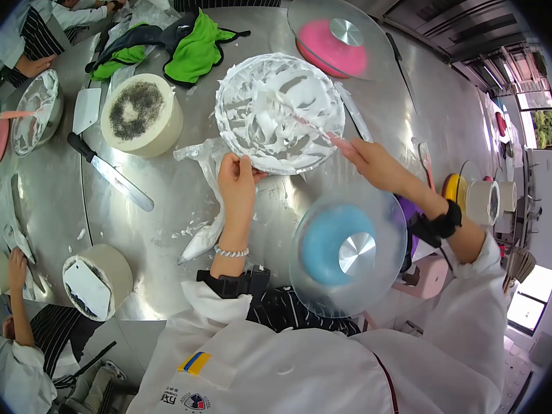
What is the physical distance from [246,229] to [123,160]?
324 mm

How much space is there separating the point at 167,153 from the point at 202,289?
27.7 cm

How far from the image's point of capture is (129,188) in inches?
14.51

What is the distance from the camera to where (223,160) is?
31.7 cm

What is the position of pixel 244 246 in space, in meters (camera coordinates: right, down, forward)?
(-0.046, 0.057, 0.302)

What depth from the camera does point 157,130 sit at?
0.288 metres

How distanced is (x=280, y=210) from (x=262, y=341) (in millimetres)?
270

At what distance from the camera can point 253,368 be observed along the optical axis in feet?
0.556

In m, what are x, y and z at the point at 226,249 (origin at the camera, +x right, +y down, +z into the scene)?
(-0.069, 0.060, 0.288)

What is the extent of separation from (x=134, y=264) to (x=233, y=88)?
424 millimetres

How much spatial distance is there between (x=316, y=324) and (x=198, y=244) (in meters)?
0.279

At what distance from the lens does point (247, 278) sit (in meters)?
0.316

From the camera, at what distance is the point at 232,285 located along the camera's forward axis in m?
0.296

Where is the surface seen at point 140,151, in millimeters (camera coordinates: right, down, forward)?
(-241, -101, 315)

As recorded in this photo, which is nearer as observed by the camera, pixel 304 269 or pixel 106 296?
pixel 106 296

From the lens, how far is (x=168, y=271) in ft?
1.317

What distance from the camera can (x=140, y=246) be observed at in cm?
38.6

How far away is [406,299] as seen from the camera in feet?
5.201

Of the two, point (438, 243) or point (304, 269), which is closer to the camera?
point (438, 243)

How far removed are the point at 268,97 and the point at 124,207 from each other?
369 mm
